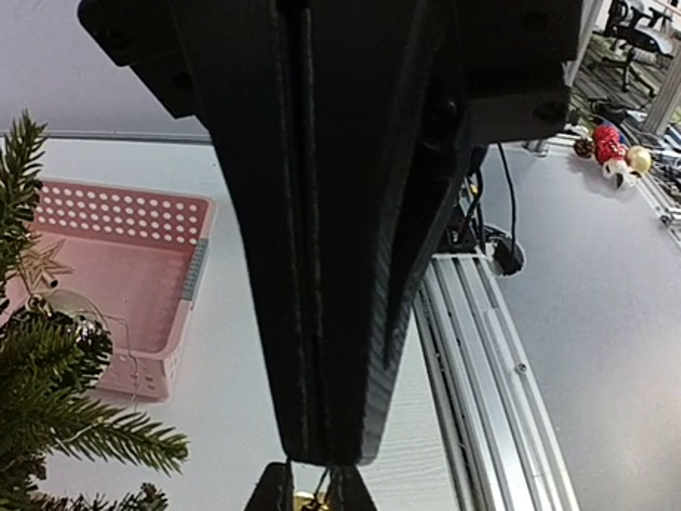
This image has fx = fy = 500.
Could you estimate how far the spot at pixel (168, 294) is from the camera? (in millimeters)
Estimated at 519 millimeters.
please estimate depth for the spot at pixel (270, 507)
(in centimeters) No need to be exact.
Roughly 8 centimeters.
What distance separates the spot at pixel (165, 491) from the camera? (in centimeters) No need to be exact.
Roughly 38 centimeters from the viewpoint.
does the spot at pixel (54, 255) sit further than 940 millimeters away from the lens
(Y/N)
N.
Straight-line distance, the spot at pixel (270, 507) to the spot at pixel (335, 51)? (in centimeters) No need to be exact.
7 centimeters
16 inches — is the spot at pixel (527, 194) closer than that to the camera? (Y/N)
N.
